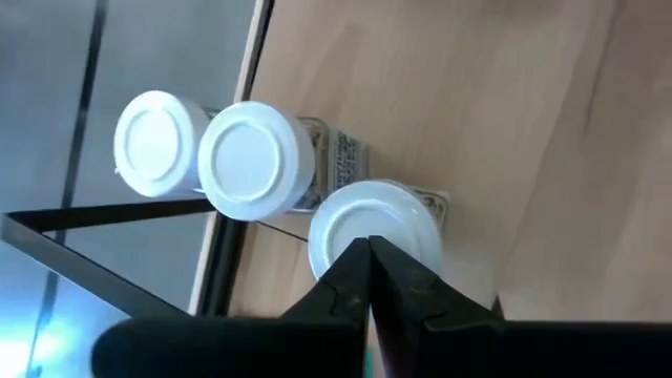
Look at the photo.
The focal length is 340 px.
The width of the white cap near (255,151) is 0.044 metres.
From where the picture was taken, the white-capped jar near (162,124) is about 0.134 metres away.
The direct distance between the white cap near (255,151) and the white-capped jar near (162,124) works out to 0.044 metres.
